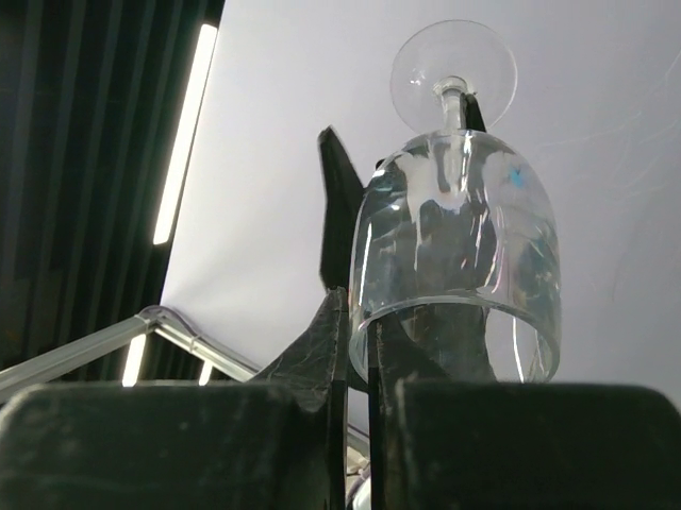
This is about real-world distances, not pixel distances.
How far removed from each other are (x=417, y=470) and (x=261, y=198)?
2.554ft

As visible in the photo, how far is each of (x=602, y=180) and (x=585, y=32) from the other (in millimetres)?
185

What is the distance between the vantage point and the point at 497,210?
128 millimetres

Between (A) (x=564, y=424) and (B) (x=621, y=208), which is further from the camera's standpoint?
(B) (x=621, y=208)

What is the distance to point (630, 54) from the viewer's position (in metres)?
0.534

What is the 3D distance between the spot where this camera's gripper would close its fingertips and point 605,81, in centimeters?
56.8

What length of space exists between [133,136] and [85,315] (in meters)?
0.880

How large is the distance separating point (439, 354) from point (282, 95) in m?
0.670

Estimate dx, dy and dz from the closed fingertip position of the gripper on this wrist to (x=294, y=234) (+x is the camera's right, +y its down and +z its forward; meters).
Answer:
(-0.083, -0.052, 0.631)

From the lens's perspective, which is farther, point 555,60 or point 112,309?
point 112,309

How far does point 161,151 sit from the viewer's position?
231.4 cm

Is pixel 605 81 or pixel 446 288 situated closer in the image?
pixel 446 288

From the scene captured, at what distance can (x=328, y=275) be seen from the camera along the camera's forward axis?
0.742ft

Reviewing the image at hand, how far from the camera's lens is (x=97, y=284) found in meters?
2.268

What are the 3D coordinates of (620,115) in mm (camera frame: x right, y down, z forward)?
(352, -176, 553)

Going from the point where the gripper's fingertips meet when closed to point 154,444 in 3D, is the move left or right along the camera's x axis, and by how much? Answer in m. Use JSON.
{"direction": "left", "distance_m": 0.019}

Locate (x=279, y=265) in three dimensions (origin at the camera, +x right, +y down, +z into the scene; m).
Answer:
(-0.105, 0.017, 0.806)

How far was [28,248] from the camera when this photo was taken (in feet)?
6.180

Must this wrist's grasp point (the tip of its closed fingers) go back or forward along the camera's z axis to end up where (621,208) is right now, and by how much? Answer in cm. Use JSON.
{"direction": "forward", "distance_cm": 42.6}

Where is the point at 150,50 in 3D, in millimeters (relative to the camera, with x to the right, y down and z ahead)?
(-824, -893, 2050)

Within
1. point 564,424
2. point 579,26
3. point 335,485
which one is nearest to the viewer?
point 564,424

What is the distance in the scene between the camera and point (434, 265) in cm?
11.9

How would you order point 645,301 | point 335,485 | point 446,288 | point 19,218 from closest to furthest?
point 335,485 < point 446,288 < point 645,301 < point 19,218

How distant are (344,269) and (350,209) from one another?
0.095ft

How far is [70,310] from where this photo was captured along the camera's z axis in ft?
7.153

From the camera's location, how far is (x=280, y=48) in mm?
710

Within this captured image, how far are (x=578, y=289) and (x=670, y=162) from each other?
0.649 ft
